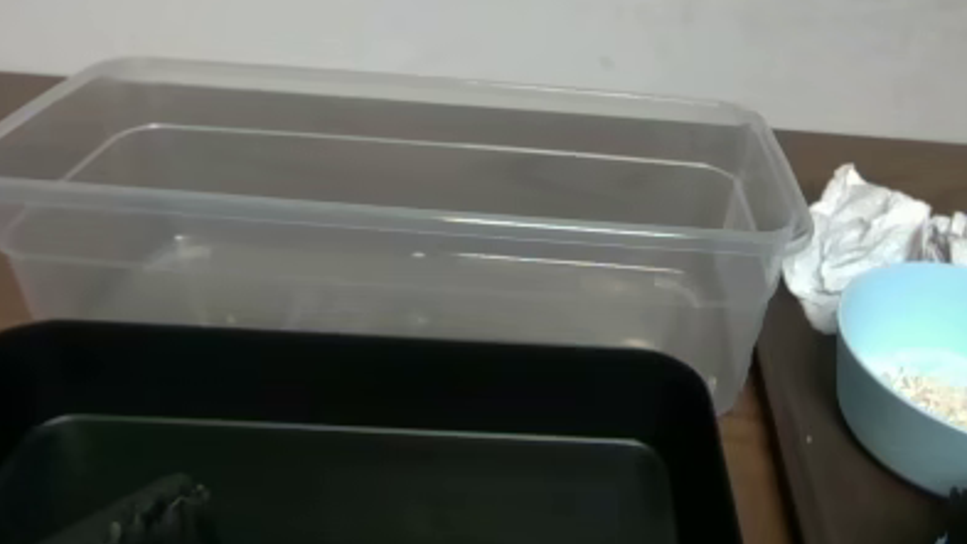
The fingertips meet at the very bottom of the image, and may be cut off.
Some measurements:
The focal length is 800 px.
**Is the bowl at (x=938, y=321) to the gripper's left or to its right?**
right

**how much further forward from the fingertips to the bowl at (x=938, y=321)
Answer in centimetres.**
around 24.7 cm

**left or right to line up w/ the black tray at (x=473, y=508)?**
left

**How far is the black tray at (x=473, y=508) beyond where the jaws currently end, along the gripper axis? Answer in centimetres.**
around 14.7 cm

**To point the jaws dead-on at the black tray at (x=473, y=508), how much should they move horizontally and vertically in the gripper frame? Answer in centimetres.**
3.9 cm to the left / 14.3 cm down

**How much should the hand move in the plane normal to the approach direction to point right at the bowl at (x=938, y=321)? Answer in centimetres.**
16.7 cm to the right / 12.5 cm down

